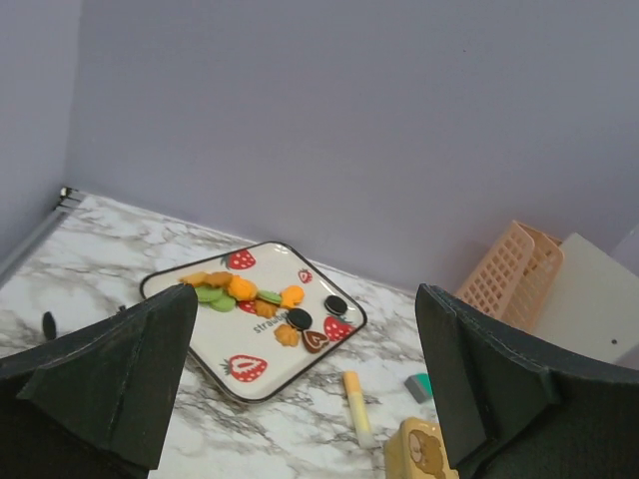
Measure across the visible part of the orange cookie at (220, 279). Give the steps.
Real size ≈ 4.2 cm
Opposite edges: (204, 279), (231, 279)
Apparent size = 231 − 204 = 27 px
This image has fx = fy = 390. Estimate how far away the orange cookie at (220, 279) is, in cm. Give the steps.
Distance from the camera = focal length × real size ÷ apparent size = 390 × 4.2 ÷ 27 = 60.7 cm
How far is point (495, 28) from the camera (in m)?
0.648
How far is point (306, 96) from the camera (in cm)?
68.4
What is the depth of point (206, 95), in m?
0.669
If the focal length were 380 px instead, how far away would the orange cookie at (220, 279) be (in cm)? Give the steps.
Distance from the camera = focal length × real size ÷ apparent size = 380 × 4.2 ÷ 27 = 59.1 cm
